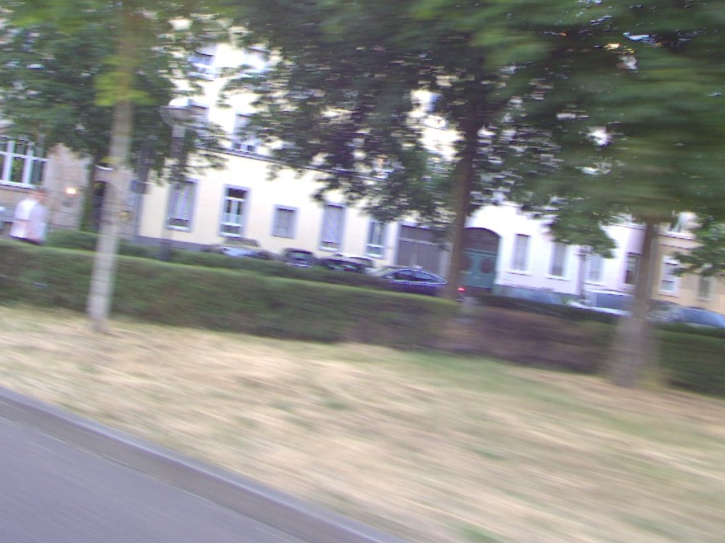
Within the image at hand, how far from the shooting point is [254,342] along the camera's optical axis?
313 inches

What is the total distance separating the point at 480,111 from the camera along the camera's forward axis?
512 inches

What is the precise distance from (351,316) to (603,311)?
10.9 meters

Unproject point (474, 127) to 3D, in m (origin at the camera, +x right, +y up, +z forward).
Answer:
(2.07, 2.57, 11.93)

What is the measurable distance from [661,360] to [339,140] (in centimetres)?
888

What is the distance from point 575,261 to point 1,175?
102ft

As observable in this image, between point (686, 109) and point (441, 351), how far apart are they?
4.40m

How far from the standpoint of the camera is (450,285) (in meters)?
12.9

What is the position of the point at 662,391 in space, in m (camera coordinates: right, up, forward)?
(3.55, -1.36, 7.75)

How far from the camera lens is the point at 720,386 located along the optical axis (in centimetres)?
862

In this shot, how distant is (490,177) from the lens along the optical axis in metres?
17.0

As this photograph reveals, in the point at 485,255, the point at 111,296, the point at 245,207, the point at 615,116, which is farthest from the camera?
the point at 485,255

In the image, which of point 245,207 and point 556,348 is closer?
point 556,348

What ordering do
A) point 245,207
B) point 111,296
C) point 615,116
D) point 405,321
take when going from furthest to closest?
point 245,207 → point 405,321 → point 111,296 → point 615,116

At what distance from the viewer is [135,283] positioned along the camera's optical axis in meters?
8.33

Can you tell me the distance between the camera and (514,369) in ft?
28.7

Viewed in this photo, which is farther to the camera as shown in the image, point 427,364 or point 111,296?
point 111,296

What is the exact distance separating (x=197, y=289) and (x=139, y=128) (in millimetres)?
9143

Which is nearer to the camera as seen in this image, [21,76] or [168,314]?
[168,314]

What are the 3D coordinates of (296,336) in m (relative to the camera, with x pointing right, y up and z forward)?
(-0.88, -0.84, 8.87)

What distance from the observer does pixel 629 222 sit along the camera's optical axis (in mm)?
6702

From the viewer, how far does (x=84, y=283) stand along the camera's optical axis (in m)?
8.33

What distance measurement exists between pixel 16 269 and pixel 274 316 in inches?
131
